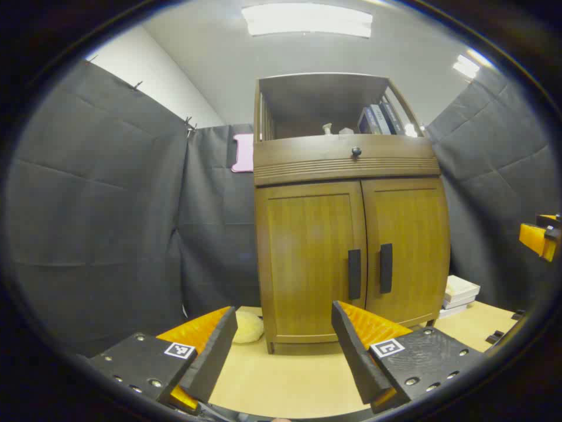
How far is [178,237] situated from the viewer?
1.074m

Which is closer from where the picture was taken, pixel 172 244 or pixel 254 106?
pixel 254 106

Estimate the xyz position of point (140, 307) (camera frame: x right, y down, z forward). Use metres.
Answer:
(-0.716, 0.552, 0.629)

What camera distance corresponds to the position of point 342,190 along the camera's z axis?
476 mm

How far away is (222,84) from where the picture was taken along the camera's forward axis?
2.136 m

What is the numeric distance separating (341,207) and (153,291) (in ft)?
3.353

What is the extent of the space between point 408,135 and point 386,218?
0.452 meters

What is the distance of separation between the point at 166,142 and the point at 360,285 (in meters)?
1.386

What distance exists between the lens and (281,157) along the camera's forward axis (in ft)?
1.722

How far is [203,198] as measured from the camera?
115.0 cm

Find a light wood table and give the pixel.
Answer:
(288,381)

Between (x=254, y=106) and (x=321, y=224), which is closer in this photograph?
(x=321, y=224)

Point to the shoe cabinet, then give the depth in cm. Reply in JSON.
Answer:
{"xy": [346, 234], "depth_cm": 45.9}

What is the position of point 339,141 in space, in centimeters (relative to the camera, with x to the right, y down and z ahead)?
(17.5, -23.7, 50.9)

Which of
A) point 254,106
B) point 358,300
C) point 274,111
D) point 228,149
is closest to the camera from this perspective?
point 358,300

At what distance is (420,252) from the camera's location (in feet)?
1.347

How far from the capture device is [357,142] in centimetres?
49.9

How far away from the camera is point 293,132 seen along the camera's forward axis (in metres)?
0.938

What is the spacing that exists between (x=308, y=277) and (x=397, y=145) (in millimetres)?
522

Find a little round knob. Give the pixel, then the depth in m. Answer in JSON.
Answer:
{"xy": [356, 152], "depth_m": 0.470}
